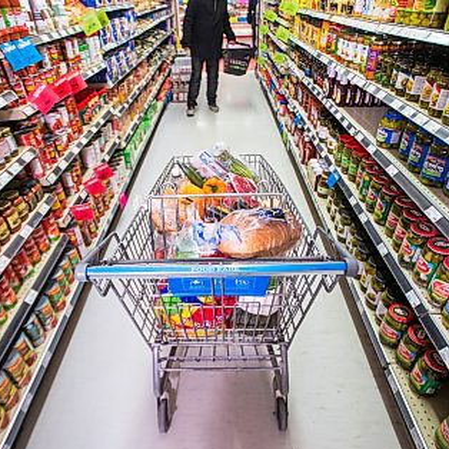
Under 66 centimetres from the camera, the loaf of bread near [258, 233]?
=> No
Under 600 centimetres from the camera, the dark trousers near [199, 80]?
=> Yes
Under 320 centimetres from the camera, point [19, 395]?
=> Yes
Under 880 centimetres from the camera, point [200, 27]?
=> Yes
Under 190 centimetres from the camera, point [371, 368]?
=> Yes
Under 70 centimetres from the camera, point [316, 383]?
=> No
